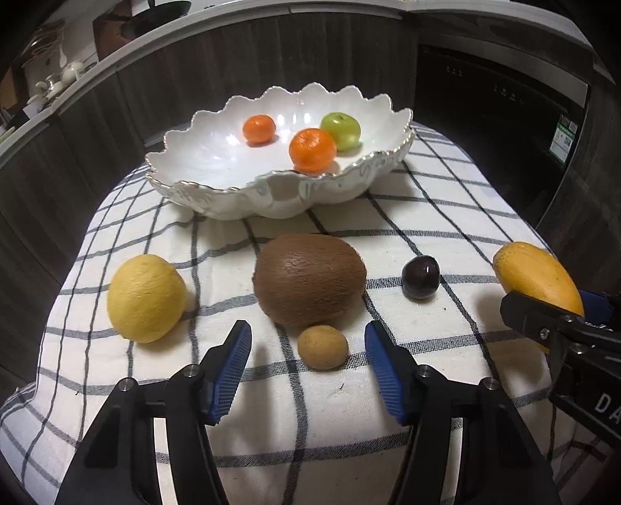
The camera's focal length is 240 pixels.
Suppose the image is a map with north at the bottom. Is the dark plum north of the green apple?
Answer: yes
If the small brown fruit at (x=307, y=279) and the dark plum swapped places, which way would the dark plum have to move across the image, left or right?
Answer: left
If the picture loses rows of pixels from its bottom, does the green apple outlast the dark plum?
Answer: yes
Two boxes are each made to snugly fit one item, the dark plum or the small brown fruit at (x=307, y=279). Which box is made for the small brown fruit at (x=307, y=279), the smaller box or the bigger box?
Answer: the bigger box
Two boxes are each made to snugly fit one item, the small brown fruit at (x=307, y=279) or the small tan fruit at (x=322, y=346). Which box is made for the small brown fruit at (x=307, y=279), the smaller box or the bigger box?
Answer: the bigger box
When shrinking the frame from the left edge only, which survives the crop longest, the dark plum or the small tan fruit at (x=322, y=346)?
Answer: the dark plum
